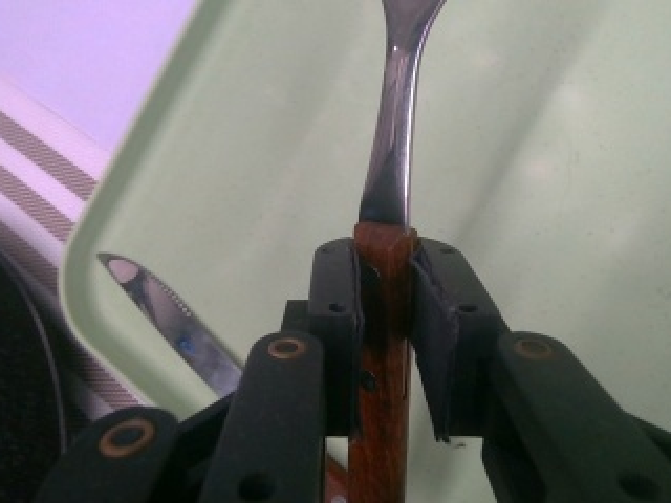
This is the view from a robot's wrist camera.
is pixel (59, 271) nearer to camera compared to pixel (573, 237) no
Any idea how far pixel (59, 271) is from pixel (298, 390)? Approximately 17.5cm.
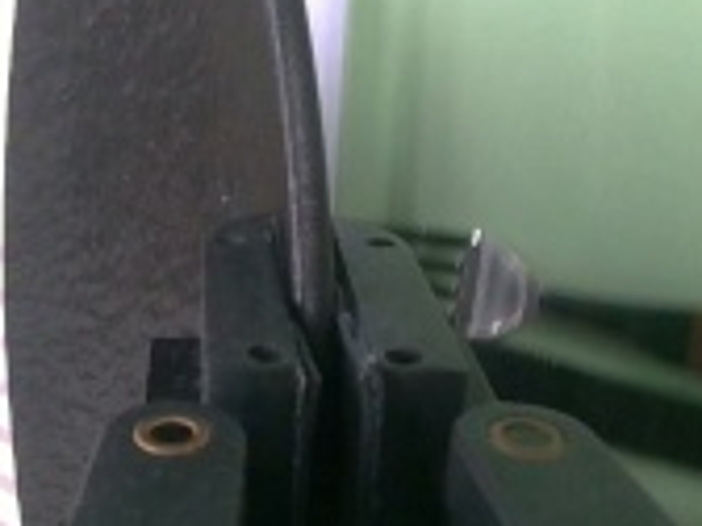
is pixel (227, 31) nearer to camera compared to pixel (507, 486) no
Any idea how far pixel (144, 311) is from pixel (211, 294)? Approximately 9.5cm.
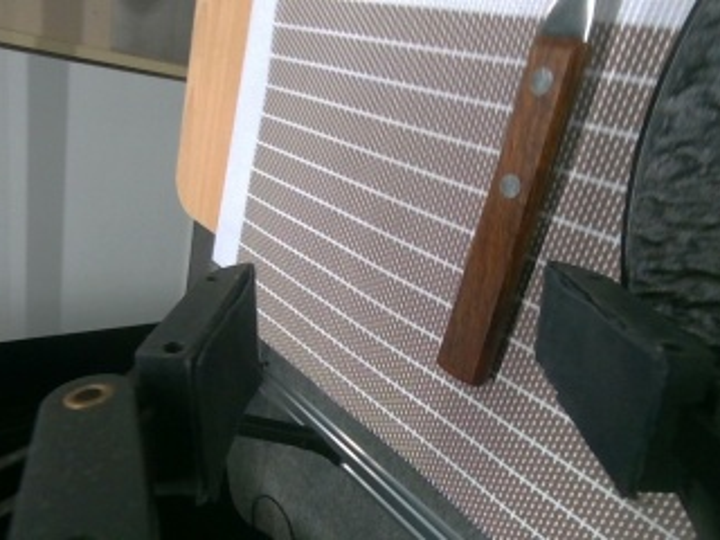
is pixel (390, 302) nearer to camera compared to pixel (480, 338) no
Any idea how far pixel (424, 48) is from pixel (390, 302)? Approximately 8.9cm.
